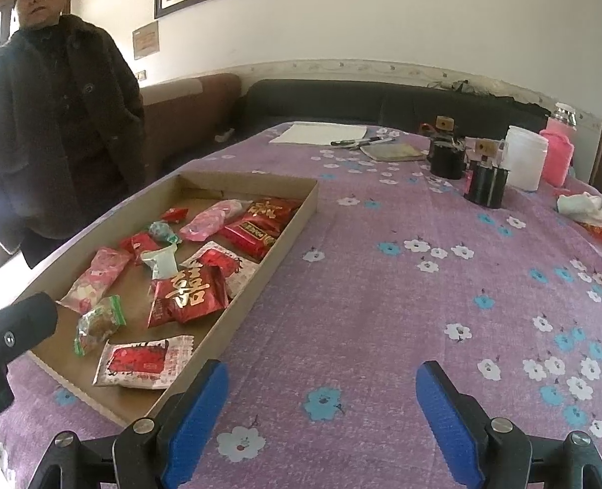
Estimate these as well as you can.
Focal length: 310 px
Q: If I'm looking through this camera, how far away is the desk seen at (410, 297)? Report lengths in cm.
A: 23.0 cm
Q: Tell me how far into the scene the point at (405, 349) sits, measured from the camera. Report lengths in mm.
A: 187 mm
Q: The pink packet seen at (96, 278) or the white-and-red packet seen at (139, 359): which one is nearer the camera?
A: the white-and-red packet
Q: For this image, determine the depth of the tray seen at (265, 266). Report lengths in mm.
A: 220 mm
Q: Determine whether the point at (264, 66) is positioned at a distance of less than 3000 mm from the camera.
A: yes
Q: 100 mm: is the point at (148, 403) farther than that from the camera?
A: yes
